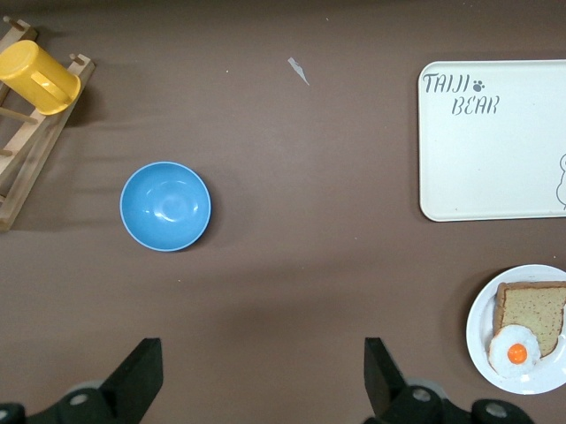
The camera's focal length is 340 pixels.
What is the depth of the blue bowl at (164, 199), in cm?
50.2
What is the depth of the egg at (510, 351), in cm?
55.8
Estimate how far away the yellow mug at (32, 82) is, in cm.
45.6
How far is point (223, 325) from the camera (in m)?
0.570
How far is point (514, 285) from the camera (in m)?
0.552
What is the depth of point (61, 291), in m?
0.557
